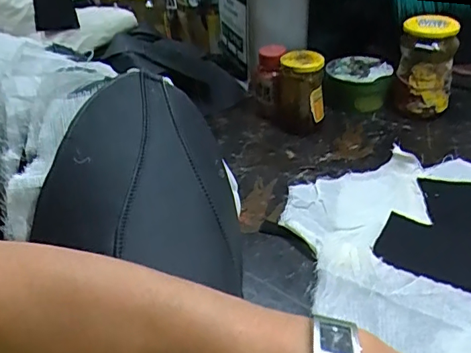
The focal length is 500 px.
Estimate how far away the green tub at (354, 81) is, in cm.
73.4
